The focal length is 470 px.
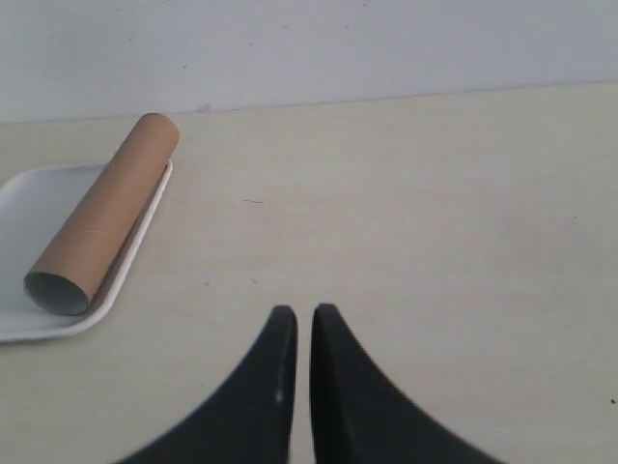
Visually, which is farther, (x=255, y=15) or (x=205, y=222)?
(x=255, y=15)

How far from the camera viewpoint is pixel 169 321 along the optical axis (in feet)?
1.208

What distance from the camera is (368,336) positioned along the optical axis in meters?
0.336

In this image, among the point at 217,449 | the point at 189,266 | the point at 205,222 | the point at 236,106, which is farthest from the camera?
the point at 236,106

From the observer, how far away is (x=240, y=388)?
0.079 metres

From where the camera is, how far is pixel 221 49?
0.647 m

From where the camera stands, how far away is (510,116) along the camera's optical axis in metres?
0.596

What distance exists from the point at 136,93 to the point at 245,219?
1.121 feet

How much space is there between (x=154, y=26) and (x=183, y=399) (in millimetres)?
503

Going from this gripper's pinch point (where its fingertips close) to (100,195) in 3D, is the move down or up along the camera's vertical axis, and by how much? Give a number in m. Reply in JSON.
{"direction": "up", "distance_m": 0.046}

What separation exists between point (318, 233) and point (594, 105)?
40.7cm

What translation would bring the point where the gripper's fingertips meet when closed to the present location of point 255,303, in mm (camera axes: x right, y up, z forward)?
(-41, -40, 254)

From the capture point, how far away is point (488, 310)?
1.132ft

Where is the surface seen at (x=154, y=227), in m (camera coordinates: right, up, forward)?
(-0.153, -0.016, 0.475)

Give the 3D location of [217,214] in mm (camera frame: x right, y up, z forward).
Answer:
(-91, -3, 484)

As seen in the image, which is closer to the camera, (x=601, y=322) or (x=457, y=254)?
(x=601, y=322)

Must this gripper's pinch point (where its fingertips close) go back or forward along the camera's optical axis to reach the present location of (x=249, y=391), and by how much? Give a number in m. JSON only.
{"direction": "back", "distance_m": 0.042}

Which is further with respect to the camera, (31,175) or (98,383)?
(31,175)

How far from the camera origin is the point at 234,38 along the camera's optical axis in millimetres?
636

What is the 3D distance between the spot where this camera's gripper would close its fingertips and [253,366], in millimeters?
36

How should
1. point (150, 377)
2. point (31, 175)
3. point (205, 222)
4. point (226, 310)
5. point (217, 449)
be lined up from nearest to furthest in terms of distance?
point (217, 449) → point (150, 377) → point (226, 310) → point (205, 222) → point (31, 175)

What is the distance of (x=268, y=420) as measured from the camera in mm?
69

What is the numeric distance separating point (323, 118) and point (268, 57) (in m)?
0.110

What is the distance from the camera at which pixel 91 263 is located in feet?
1.251

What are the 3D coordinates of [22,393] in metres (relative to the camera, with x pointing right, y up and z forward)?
(-0.194, -0.124, 0.327)

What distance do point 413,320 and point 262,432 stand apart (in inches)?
11.61

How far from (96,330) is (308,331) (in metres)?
0.165
